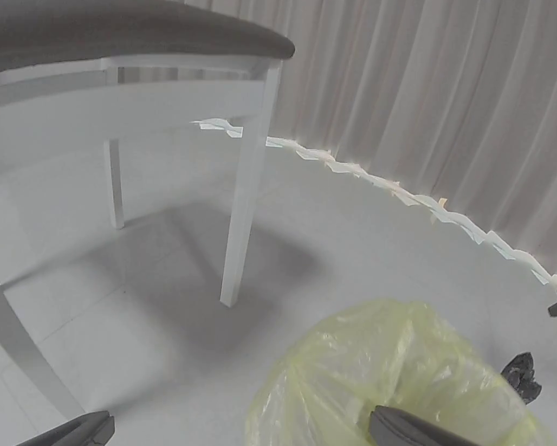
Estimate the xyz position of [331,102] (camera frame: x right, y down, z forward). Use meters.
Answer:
(0.268, -0.597, 1.370)

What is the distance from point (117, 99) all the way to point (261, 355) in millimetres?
422

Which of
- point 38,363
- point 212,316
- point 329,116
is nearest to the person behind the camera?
point 38,363

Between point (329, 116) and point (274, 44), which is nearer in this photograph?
point (274, 44)

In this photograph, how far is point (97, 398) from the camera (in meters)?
0.298

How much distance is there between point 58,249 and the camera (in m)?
0.527

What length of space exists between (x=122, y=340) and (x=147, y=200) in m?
0.494

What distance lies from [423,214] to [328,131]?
61.3 centimetres

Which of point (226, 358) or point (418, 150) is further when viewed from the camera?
point (418, 150)

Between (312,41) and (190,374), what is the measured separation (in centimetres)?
149.7

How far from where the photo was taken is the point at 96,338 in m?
0.379

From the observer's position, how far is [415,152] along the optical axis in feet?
4.104

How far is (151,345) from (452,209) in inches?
53.88

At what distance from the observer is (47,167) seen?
2.847 feet

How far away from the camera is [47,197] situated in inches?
27.48

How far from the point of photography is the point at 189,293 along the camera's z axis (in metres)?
0.520

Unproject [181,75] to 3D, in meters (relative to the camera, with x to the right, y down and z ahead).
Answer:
(-0.566, -0.946, 1.620)

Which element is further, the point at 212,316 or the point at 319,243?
the point at 319,243

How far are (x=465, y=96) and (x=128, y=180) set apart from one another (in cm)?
139.1

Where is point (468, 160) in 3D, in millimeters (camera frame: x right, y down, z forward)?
(853, -302, 1164)

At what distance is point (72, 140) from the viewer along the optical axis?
15.5cm

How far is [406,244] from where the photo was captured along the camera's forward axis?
916 mm

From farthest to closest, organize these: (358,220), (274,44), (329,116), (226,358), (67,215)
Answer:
1. (329,116)
2. (358,220)
3. (67,215)
4. (226,358)
5. (274,44)
